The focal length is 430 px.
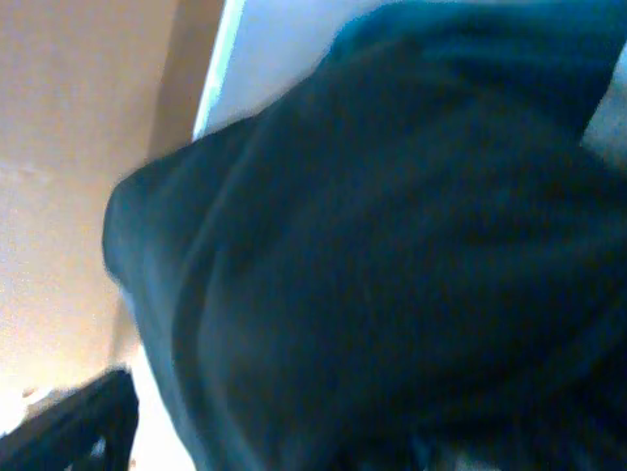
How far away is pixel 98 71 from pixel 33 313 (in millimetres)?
436

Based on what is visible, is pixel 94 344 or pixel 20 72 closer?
pixel 20 72

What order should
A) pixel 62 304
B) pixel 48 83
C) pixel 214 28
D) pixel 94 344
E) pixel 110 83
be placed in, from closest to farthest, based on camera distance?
pixel 214 28
pixel 48 83
pixel 110 83
pixel 62 304
pixel 94 344

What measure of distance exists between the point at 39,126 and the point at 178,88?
0.228 meters

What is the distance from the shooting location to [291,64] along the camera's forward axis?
0.784 feet

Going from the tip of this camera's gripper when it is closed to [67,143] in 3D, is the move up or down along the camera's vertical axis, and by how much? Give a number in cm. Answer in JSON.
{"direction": "up", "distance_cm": 18.7}

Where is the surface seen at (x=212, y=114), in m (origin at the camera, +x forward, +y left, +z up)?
(0.236, 0.057, 0.068)

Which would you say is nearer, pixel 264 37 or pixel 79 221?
pixel 264 37

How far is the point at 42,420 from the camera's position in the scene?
0.067 meters

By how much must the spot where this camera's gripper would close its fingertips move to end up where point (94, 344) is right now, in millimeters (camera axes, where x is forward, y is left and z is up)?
(726, 427, -179)

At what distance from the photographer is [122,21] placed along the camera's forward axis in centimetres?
68.4

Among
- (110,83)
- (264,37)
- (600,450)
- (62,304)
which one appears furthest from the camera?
(62,304)

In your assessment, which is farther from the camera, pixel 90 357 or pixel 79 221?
pixel 90 357

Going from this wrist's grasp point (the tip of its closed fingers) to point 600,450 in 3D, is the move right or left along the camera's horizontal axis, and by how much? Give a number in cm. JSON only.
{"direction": "right", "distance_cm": 4.3}

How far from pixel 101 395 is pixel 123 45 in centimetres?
76.1

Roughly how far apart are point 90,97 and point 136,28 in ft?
0.455

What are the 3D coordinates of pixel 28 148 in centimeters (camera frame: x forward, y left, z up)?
(66.4, 45.6, 13.9)

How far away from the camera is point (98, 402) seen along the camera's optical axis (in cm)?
7.4

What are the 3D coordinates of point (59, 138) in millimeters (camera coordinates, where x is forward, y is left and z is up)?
(684, 417, 160)

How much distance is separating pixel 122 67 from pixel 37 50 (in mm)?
122

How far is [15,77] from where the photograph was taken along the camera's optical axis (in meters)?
0.627

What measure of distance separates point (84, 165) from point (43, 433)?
758mm

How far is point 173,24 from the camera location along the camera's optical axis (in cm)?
72.8

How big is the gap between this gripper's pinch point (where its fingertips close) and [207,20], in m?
0.644

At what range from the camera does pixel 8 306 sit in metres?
0.715

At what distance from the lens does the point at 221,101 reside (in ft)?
0.770

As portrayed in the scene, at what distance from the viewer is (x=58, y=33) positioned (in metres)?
0.640
